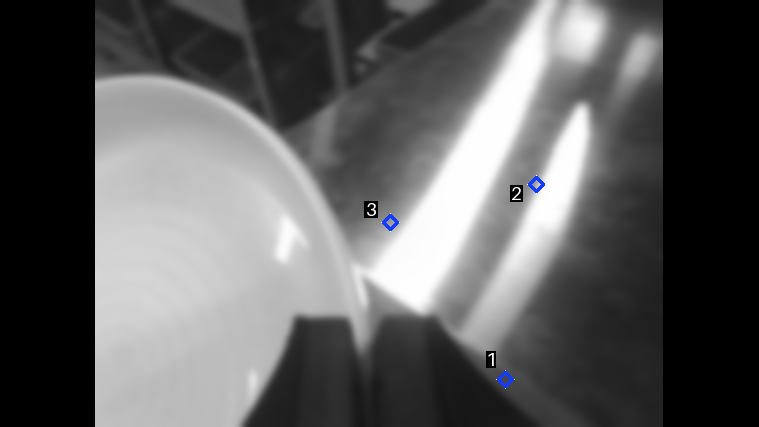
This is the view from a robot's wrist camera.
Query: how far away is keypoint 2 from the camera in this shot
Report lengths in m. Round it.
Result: 0.47
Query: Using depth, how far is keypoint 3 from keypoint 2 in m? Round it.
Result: 0.13
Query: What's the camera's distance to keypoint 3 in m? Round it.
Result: 0.44
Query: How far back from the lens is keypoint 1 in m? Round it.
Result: 0.33
